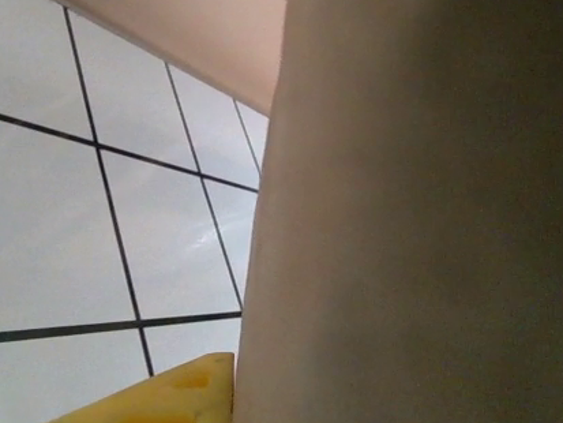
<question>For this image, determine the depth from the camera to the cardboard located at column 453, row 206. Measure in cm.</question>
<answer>about 5.3 cm</answer>
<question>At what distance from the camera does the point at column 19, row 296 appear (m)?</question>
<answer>about 0.206 m</answer>
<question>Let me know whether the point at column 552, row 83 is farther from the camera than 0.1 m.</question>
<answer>no</answer>
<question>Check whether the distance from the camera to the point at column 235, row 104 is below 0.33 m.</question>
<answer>no</answer>
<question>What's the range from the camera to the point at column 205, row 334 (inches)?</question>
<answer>about 12.0 in</answer>
